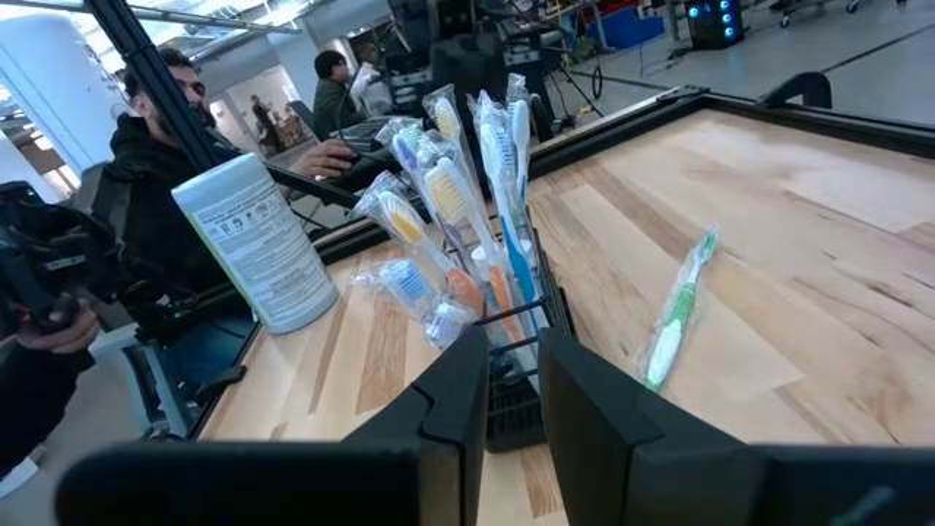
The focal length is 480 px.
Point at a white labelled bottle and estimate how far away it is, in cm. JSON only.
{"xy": [231, 203], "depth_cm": 53.9}
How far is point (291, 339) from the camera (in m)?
0.591
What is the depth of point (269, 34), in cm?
445.8
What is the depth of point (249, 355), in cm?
59.9
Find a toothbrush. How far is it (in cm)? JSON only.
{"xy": [403, 218], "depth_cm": 23.3}
